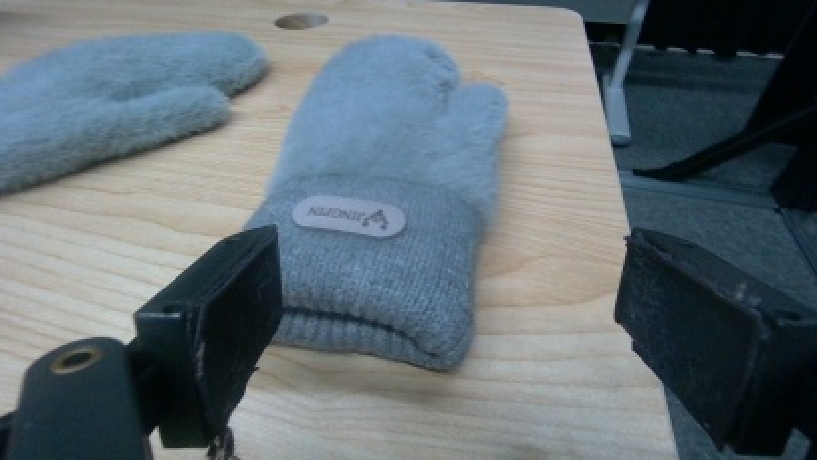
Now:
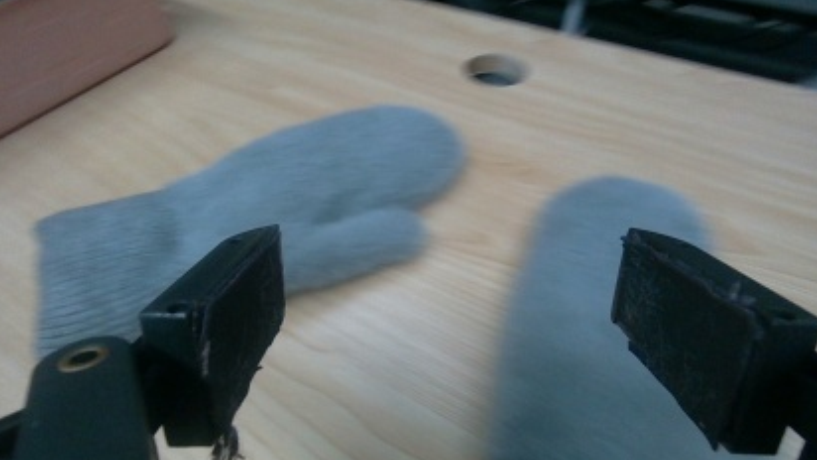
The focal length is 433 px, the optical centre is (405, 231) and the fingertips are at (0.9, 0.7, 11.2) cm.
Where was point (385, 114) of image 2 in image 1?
[185, 32]
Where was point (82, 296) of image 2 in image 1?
out of view
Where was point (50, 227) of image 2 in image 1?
out of view
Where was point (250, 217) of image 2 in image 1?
[41, 97]
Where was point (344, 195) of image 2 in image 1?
[143, 82]
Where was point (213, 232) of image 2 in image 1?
out of view
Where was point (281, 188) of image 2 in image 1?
[75, 75]
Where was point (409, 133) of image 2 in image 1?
[210, 41]
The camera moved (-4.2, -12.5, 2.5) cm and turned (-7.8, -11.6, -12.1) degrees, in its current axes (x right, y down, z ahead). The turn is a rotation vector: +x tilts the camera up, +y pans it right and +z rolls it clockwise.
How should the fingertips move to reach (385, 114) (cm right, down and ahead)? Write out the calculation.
In image 1: (185, 32)
Lens distortion: small
Corrected for the turn = (185, 32) rotated by (7.8, 11.6, 12.1) degrees = (325, -61)
Disparity in y = -61 - 114 = -175 px
Pixels from centre = -61 - 231 = -292 px
Depth = (focal length · move down - pixels from centre · move ahead) / disparity = (433 · (-12.5) - (-292) · 2.5) / (-175) = (-5412.5 - (-730)) / (-175) = -4682.5 / (-175) = 26.8 cm
Right of the camera = (x - centre x) · depth / focal length = (385 - 405) · 26.8 / 433 = -1.2 cm
Down from the camera = (y - centre y) · depth / focal length = (114 - 231) · 26.8 / 433 = -7.2 cm
From the fingertips = (right, down, depth) - fingertips = (-1.2, -7.2, 26.8) - (0.9, 0.7, 11.2) = (-2.1, -7.9, 15.6) cm
Is that point where the fingertips would close? no
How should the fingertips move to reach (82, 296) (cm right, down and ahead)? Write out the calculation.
In image 1: out of view, so can't triangulate
Estimated depth ≈ 18.9 cm
Right of the camera ≈ -14.3 cm
Down from the camera ≈ 2.9 cm
From the fingertips = (right, down, depth) - fingertips = (-14.3, 2.9, 18.9) - (0.9, 0.7, 11.2) = (-15.2, 2.2, 7.7) cm
Is that point where the fingertips would close? no
